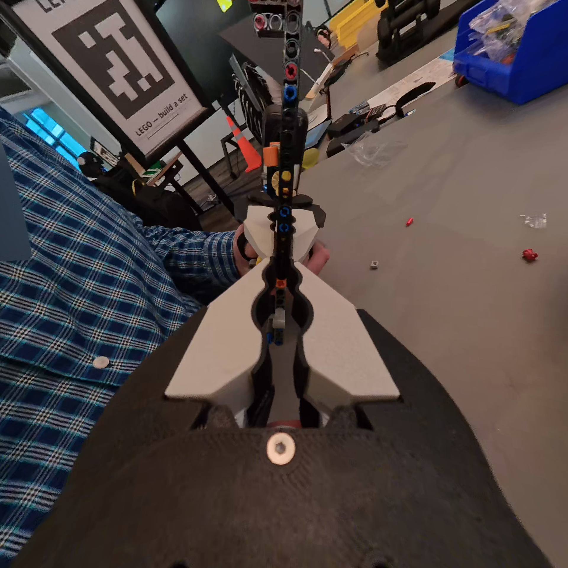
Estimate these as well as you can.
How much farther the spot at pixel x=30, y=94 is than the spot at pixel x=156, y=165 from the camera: 1204 millimetres.
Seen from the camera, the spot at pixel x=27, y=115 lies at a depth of 4212 millimetres.
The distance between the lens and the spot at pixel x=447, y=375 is 192 millimetres.
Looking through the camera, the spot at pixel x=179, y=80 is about 567 millimetres away.
